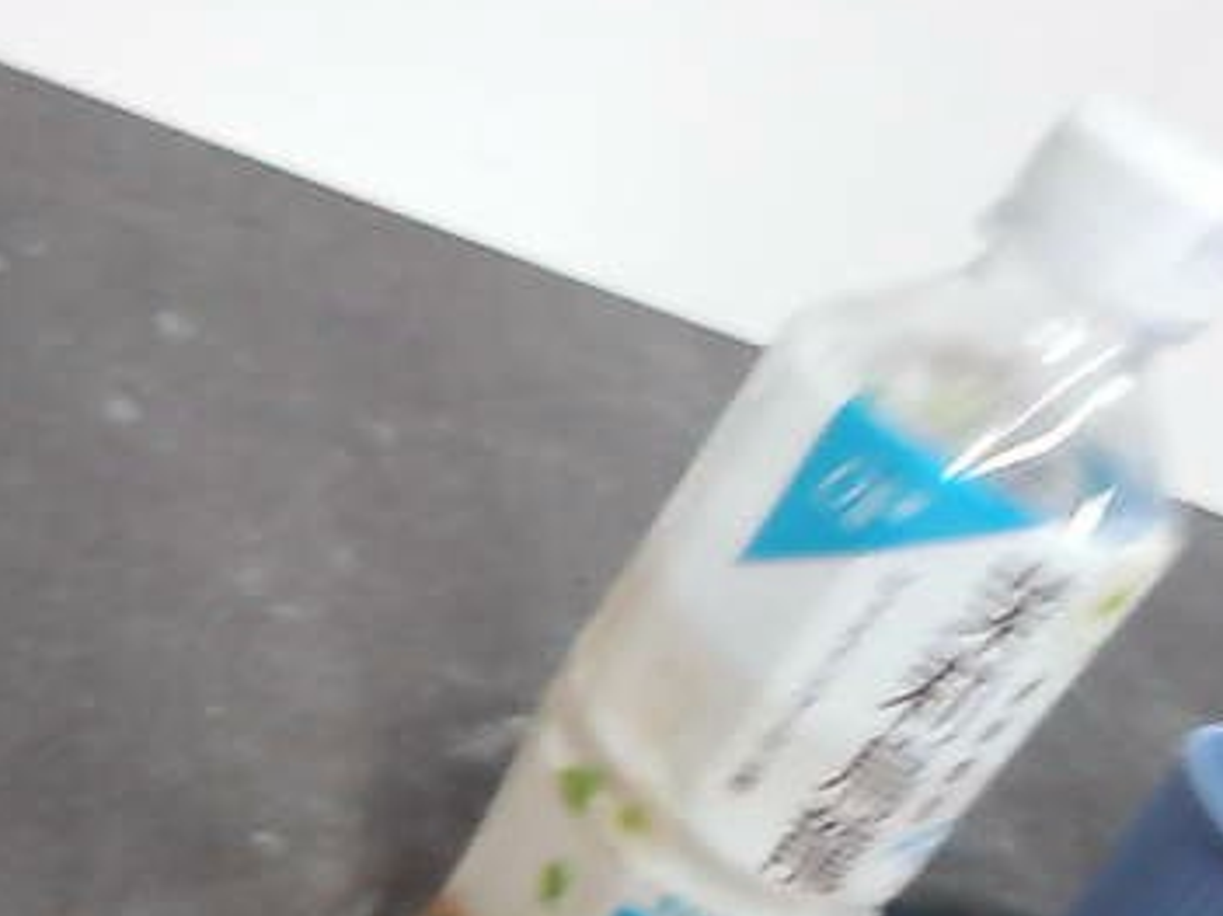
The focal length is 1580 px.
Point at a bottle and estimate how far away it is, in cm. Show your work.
Location: (897, 552)
Edges: (697, 455), (1033, 726)
Apparent size = sqrt((1033 - 697)**2 + (726 - 455)**2) = 432 px
Actual size ~ 6.1 cm
Depth = focal length * actual size / apparent size = 1580 * 6.1 / 432 = 22.3 cm
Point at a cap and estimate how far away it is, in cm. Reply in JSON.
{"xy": [1144, 221], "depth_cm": 19.5}
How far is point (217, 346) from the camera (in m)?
0.543
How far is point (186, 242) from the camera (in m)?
0.603
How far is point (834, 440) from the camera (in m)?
0.203
